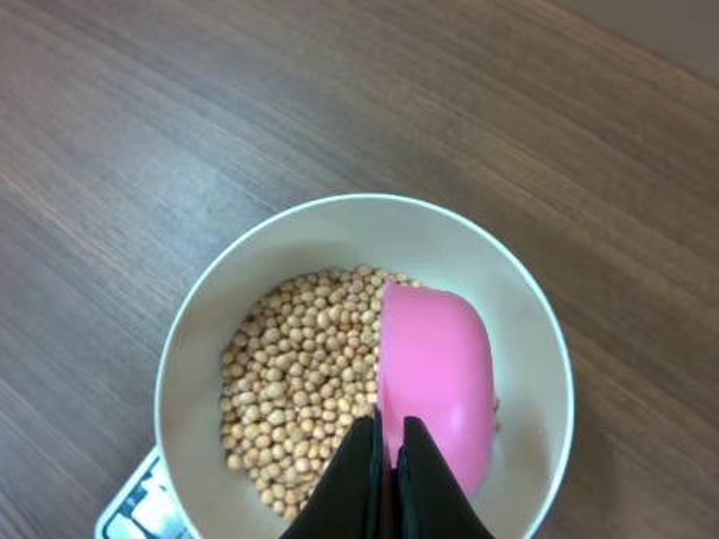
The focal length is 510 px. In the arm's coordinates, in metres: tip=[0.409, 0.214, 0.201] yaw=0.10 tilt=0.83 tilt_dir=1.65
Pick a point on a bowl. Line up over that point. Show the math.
Bowl: at (541, 342)
Where the gripper would land: (382, 460)
Gap right in the image ≈ 0.067 m
Gap up in the image ≈ 0.047 m
Image right, in the arm's axes = (cos(yaw), sin(yaw)) = (cos(0.10), sin(0.10)) = (0.995, 0.100)
Image up, in the arm's axes = (-sin(yaw), cos(yaw)) = (-0.100, 0.995)
Move = gap right × image right + gap up × image up = 0.067 × (0.995, 0.100) + 0.047 × (-0.100, 0.995) = (0.062, 0.053) m
Goal = tip + move = (0.409, 0.214) + (0.062, 0.053) = (0.471, 0.267) m
Distance to move = √(0.062² + 0.053²) = 0.082 m
Already lined up (within 0.02 m)? 0.082 ≥ 0.02, so no
